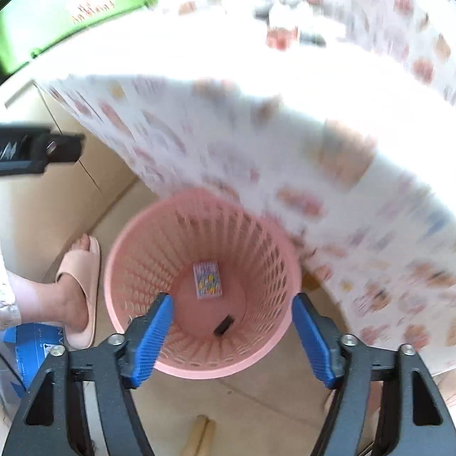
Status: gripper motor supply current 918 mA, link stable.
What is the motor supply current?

918 mA

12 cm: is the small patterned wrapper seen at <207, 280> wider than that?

no

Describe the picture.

A gripper with blue pads is held above a pink slatted basket containing a small patterned item and a dark object, beside a floral cloth and a foot in a slipper.

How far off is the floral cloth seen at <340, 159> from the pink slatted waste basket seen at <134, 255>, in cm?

29.5

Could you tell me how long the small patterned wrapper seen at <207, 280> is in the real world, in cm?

7.5

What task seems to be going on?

Putting items into or taking them out of a basket

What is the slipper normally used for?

Wearing on the foot

